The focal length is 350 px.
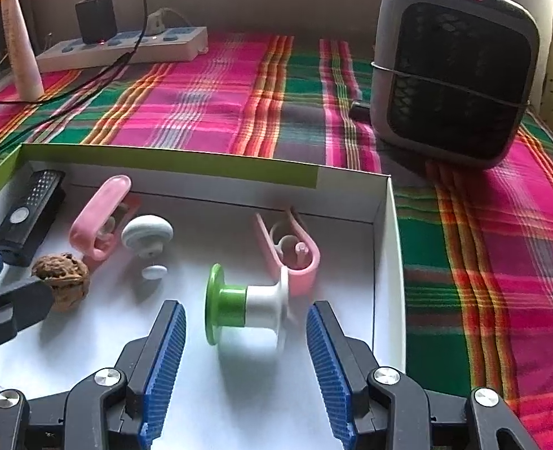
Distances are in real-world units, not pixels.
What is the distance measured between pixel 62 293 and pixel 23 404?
0.083 m

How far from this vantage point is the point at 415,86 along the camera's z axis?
0.204 m

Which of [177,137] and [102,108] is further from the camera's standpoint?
[102,108]

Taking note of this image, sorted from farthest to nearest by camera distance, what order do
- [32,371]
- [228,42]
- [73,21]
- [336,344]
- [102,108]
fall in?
[73,21] > [228,42] > [102,108] > [32,371] > [336,344]

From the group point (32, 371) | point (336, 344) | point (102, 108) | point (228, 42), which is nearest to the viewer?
point (336, 344)

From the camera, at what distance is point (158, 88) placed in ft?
1.008

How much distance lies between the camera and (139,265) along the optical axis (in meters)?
0.167

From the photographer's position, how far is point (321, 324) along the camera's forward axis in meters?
0.104

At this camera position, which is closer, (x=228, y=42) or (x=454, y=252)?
(x=454, y=252)

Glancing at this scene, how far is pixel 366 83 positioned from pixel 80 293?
0.325m

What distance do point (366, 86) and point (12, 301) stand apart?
34.4 cm

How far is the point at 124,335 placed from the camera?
140mm

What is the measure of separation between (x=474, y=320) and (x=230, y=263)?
0.129 meters

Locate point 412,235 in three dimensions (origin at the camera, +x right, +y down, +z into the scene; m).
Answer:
(0.079, 0.006, 0.190)

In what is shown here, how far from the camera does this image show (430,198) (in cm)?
21.2

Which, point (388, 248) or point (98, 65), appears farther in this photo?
point (98, 65)

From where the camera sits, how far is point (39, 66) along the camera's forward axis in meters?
0.375

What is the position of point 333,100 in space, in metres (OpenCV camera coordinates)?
(0.054, -0.113, 0.300)

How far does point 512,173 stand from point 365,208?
169 mm

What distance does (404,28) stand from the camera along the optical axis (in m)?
0.182

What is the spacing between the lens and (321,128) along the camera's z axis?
26.1cm

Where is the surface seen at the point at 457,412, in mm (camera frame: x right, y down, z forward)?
(46, 46, 69)

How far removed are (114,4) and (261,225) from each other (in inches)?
20.96
